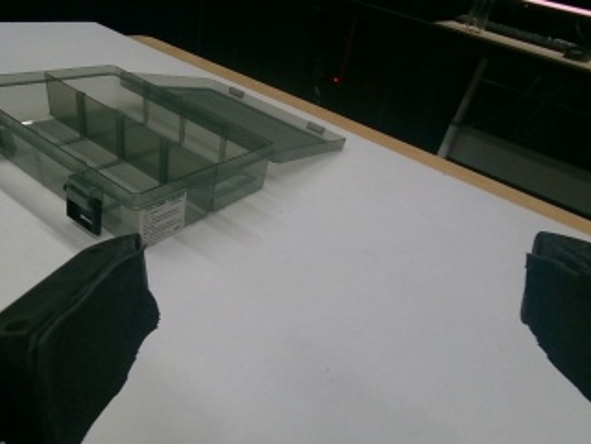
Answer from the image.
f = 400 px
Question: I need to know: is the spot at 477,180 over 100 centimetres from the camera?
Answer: Nope

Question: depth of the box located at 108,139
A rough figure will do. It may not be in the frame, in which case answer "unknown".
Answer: 32 centimetres

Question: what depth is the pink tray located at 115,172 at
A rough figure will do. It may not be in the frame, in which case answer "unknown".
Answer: unknown

